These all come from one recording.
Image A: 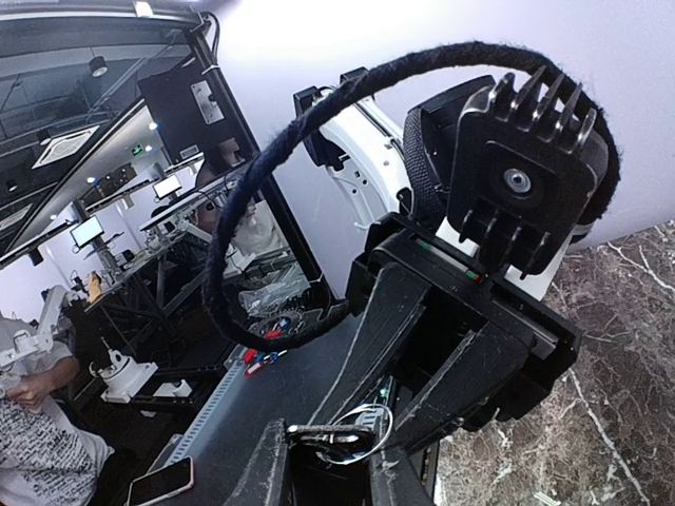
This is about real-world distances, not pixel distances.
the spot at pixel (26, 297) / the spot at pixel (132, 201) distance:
5.2 feet.
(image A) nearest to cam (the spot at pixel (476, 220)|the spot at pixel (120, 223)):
The spot at pixel (476, 220).
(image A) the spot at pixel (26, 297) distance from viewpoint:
7.8 feet.
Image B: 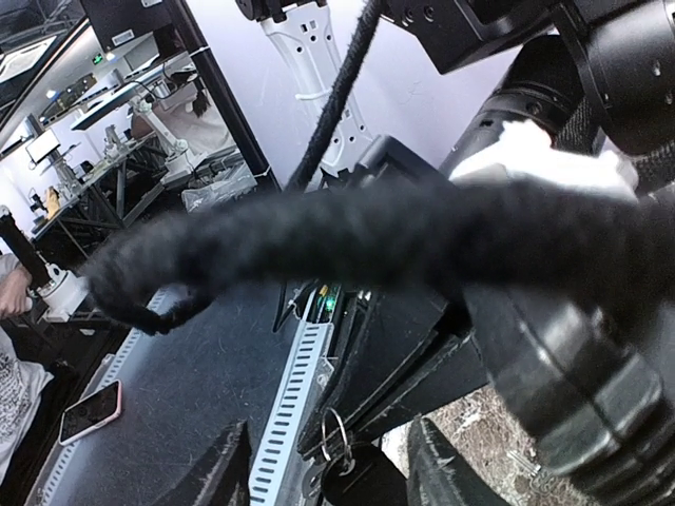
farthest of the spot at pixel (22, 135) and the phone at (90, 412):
The spot at pixel (22, 135).
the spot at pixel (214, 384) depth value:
1.4 feet.
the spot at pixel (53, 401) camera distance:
2.0 feet.
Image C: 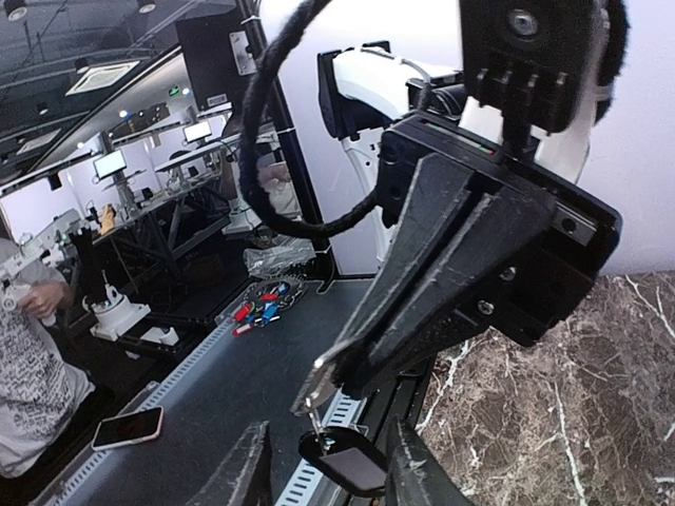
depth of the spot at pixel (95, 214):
10.1 feet.
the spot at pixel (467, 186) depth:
0.4 feet.
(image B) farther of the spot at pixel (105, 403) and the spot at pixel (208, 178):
The spot at pixel (208, 178).
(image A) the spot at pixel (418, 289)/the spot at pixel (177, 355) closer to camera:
The spot at pixel (418, 289).
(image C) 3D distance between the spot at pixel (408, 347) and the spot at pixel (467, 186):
0.2 feet.
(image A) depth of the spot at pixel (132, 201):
11.7 feet.
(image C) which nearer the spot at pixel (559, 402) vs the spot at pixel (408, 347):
The spot at pixel (408, 347).
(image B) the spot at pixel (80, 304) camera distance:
2.5 feet.
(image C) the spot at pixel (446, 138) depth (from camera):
0.4 feet.
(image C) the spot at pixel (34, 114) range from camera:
11.8 feet.
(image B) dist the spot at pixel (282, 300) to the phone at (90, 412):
1.2 feet.
